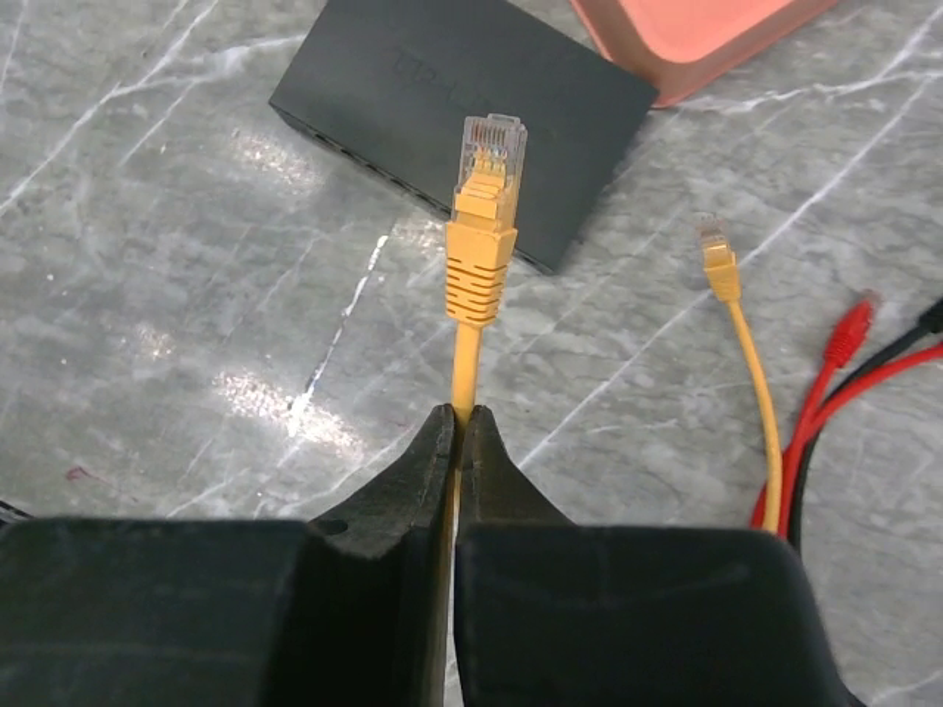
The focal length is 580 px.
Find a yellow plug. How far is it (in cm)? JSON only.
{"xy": [479, 231], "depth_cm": 12.2}
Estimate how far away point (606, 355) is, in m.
0.299
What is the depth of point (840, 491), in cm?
29.8
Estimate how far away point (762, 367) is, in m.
0.298
